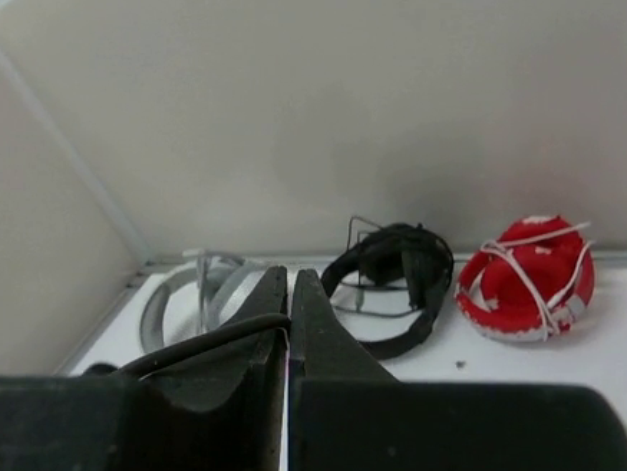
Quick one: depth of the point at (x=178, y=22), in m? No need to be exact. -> I'd estimate 0.68m.
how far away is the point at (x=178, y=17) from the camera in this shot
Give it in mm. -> That's 680mm.
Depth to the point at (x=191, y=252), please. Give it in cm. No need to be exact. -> Roughly 101cm from the viewpoint.
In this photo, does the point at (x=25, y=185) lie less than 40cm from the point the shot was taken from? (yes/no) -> No.
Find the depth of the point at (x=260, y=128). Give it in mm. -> That's 749mm.
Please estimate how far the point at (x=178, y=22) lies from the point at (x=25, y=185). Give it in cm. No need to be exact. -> roughly 40cm
